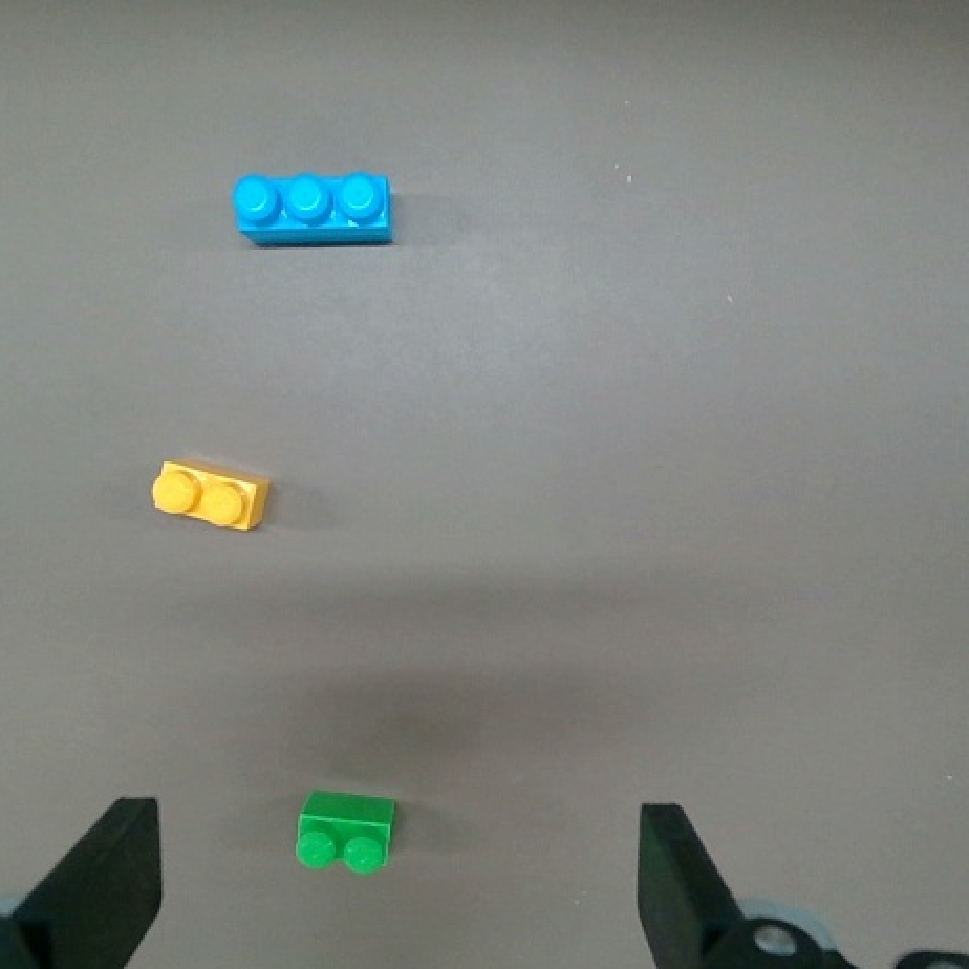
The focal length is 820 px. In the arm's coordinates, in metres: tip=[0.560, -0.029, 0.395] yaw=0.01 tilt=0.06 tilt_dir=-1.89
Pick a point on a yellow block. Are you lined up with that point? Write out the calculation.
Yellow block: at (212, 493)
Where the gripper would land: (451, 519)
Offset right in the picture ≈ -0.150 m
Offset up in the picture ≈ 0.025 m
Picture right, in the arm's axes = (cos(yaw), sin(yaw)) = (cos(0.01), sin(0.01)) = (1.000, 0.010)
Picture up, in the arm's axes = (-sin(yaw), cos(yaw)) = (-0.010, 1.000)
Move = offset right × picture right + offset up × picture up = -0.150 × (1.000, 0.010) + 0.025 × (-0.010, 1.000) = (-0.150, 0.024) m
Target = tip + move = (0.560, -0.029) + (-0.150, 0.024) = (0.410, -0.005) m
Length of the move = √((-0.150)² + 0.024²) = 0.152 m
Lined up (within 0.02 m)? 0.152 ≥ 0.02, so no
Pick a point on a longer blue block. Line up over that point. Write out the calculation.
Longer blue block: at (307, 208)
Where the gripper would land: (451, 519)
Offset right in the picture ≈ -0.082 m
Offset up in the picture ≈ 0.198 m
Picture right, in the arm's axes = (cos(yaw), sin(yaw)) = (cos(0.01), sin(0.01)) = (1.000, 0.010)
Picture up, in the arm's axes = (-sin(yaw), cos(yaw)) = (-0.010, 1.000)
Move = offset right × picture right + offset up × picture up = -0.082 × (1.000, 0.010) + 0.198 × (-0.010, 1.000) = (-0.084, 0.197) m
Target = tip + move = (0.560, -0.029) + (-0.084, 0.197) = (0.476, 0.168) m
Length of the move = √((-0.084)² + 0.197²) = 0.214 m
Lined up before moving (within 0.02 m)? 0.214 ≥ 0.02, so no
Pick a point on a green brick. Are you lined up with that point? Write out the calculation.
Green brick: at (345, 827)
Where the gripper would land: (451, 519)
Offset right in the picture ≈ -0.076 m
Offset up in the picture ≈ -0.203 m
Picture right, in the arm's axes = (cos(yaw), sin(yaw)) = (cos(0.01), sin(0.01)) = (1.000, 0.010)
Picture up, in the arm's axes = (-sin(yaw), cos(yaw)) = (-0.010, 1.000)
Move = offset right × picture right + offset up × picture up = -0.076 × (1.000, 0.010) + (-0.203) × (-0.010, 1.000) = (-0.074, -0.204) m
Target = tip + move = (0.560, -0.029) + (-0.074, -0.204) = (0.486, -0.233) m
Length of the move = √((-0.074)² + (-0.204)²) = 0.217 m
Lined up (within 0.02 m)? 0.217 ≥ 0.02, so no
